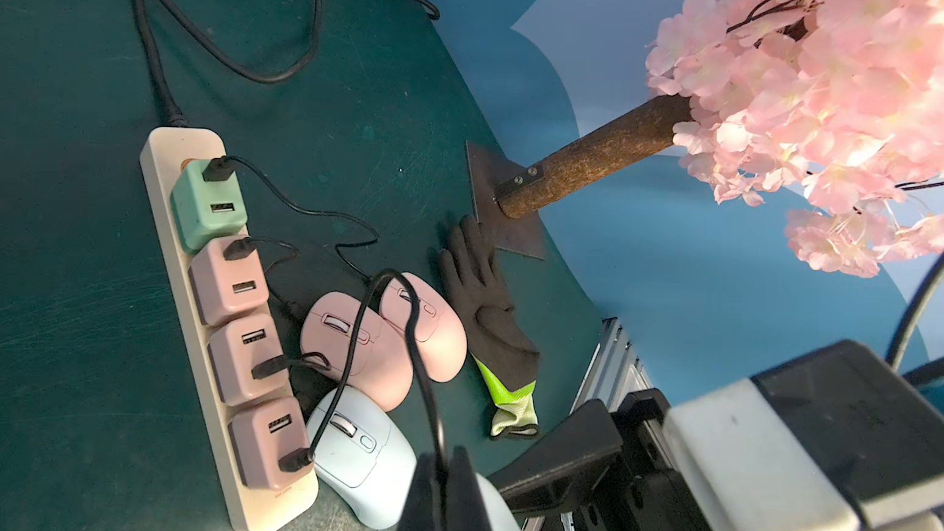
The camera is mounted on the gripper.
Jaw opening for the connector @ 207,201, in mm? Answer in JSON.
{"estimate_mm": 41}
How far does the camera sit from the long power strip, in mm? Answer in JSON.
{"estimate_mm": 236}
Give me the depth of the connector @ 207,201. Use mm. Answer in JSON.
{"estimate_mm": 225}
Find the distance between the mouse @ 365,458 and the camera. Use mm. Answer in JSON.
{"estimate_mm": 283}
